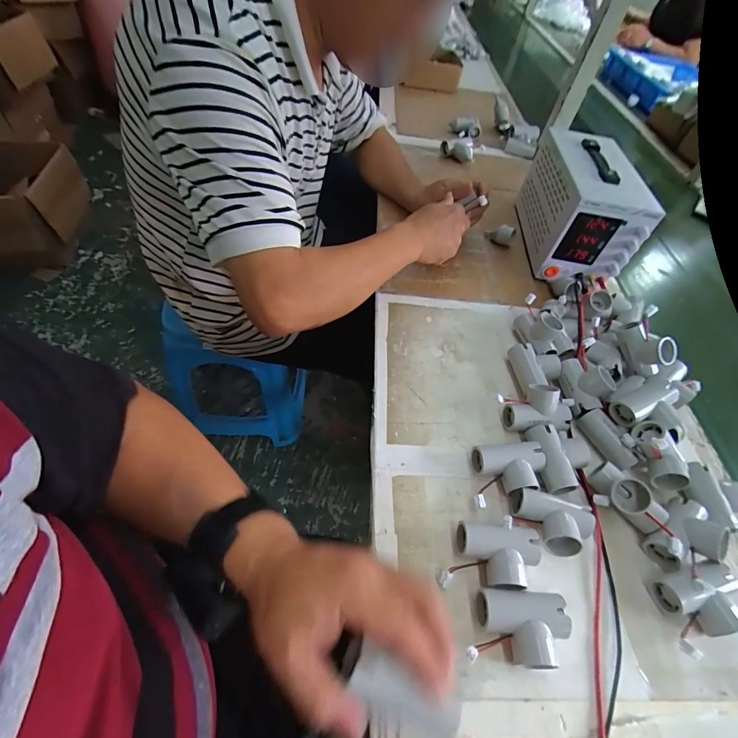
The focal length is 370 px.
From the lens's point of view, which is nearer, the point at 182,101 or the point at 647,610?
the point at 647,610

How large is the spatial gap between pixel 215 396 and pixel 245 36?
1.085 metres

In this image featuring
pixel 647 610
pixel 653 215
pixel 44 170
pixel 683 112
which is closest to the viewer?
pixel 647 610

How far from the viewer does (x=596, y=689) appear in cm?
32.1

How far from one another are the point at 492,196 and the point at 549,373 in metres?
0.537

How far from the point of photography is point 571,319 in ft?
1.967

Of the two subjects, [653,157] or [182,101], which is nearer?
[182,101]

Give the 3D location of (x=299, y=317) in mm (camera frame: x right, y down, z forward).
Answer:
(-83, -62, 444)

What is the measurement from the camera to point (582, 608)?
1.169 feet

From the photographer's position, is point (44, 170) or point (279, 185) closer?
point (279, 185)

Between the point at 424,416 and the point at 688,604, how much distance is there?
1.001 feet

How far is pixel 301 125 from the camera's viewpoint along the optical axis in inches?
21.17

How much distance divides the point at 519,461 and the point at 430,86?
4.133ft

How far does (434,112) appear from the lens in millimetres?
1259

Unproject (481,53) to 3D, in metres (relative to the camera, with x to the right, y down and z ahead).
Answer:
(0.452, -1.270, 1.509)

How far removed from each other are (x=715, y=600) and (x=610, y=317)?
38.2 centimetres

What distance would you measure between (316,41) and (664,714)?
0.841 metres

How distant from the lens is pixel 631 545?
40.2 centimetres

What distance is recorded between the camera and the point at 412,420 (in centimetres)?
46.1

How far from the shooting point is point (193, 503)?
0.304 metres

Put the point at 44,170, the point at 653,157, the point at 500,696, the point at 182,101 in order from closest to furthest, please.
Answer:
the point at 500,696 < the point at 182,101 < the point at 653,157 < the point at 44,170

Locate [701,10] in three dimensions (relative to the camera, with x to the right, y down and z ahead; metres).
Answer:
(1.556, -1.677, 1.751)

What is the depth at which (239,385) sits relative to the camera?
1331 mm
